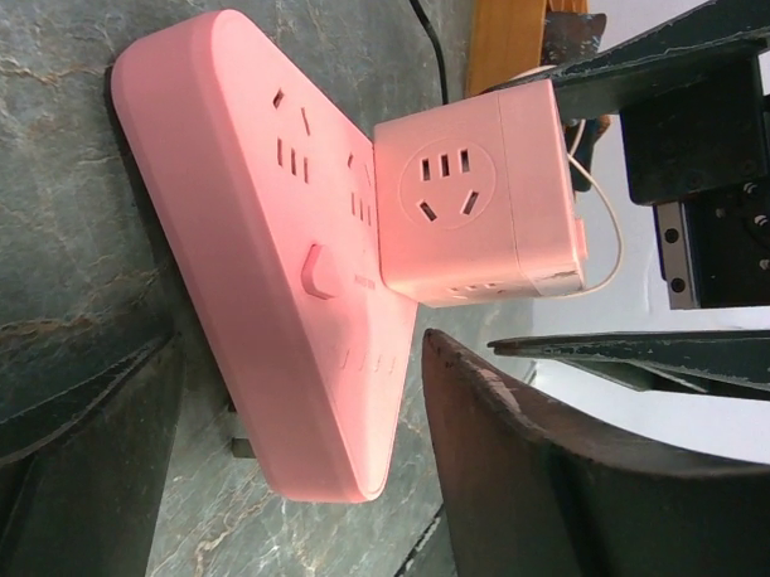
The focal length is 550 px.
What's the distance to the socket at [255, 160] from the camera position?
12.2 cm
